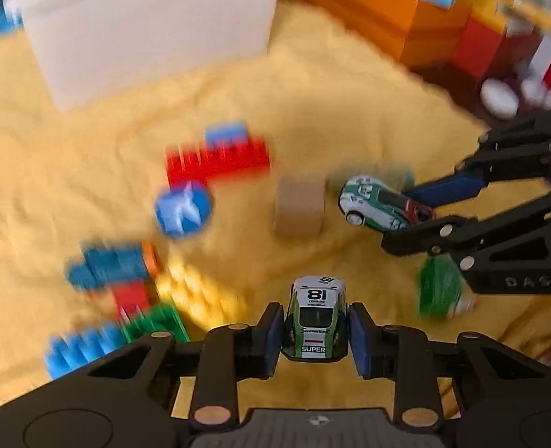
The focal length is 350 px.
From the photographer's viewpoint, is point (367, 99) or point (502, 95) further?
point (502, 95)

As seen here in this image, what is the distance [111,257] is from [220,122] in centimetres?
14.6

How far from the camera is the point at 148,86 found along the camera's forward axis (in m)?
0.321

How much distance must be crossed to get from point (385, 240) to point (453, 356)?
12.1 centimetres

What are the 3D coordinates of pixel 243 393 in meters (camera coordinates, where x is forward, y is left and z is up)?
(0.170, 0.019, -0.089)

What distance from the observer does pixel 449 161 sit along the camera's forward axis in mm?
277

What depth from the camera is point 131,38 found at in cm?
27.1

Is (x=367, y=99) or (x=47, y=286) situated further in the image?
(x=367, y=99)

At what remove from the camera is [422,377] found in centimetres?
6.9

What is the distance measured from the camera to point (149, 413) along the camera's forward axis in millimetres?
59

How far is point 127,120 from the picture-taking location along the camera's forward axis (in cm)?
28.7

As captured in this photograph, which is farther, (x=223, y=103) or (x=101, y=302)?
(x=223, y=103)

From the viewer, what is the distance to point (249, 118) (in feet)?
0.945

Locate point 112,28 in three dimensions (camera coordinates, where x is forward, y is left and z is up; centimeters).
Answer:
(25.1, 14.8, 17.1)

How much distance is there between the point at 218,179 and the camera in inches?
9.87

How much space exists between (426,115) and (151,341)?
318 mm

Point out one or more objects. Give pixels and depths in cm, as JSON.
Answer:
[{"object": "rumpled yellow cloth", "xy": [56, 189], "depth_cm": 23.6}, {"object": "translucent white plastic bin", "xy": [150, 5], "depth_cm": 25.1}]

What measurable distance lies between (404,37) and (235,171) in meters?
0.276
